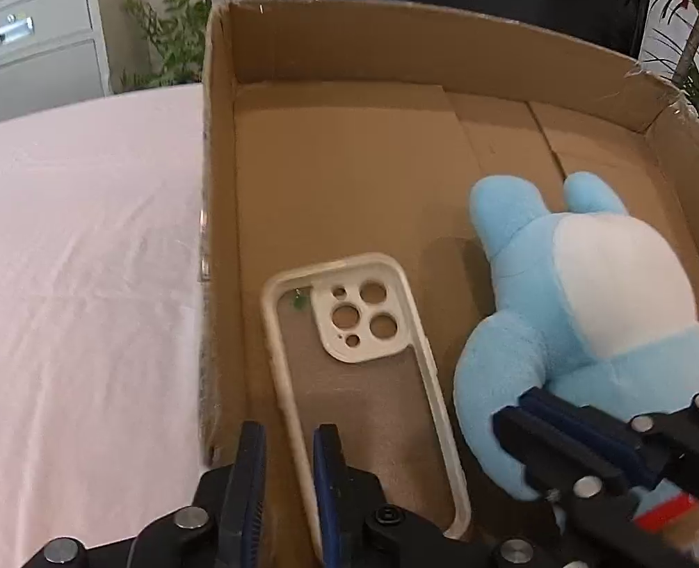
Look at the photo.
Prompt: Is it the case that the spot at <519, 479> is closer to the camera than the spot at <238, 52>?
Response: Yep

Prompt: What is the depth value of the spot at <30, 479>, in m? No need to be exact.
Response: 0.17 meters

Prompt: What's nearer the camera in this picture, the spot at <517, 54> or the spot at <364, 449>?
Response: The spot at <364, 449>

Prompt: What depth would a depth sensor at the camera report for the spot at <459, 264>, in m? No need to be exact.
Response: 0.23 meters

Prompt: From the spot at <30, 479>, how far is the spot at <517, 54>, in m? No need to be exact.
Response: 0.44 meters

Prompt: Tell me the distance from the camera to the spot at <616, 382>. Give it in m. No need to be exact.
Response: 0.14 meters

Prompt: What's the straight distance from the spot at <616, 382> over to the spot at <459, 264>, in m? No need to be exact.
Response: 0.11 meters

